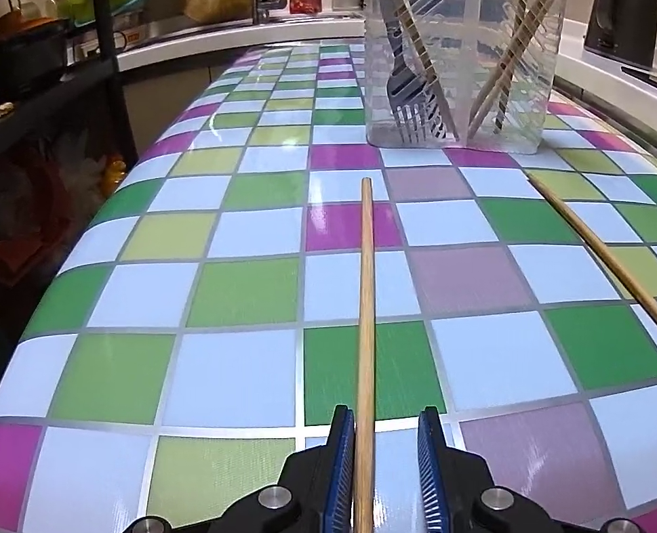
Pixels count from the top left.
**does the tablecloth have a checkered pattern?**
yes, it does

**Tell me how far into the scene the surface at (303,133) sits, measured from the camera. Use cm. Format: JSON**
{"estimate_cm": 33.5}

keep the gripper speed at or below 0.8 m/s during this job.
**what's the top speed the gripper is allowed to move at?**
the gripper can go up to 0.8 m/s.

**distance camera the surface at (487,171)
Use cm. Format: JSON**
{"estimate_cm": 27.0}

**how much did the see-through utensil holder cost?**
i can't tell its price from a photo.

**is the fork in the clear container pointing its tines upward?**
no, its tines point down

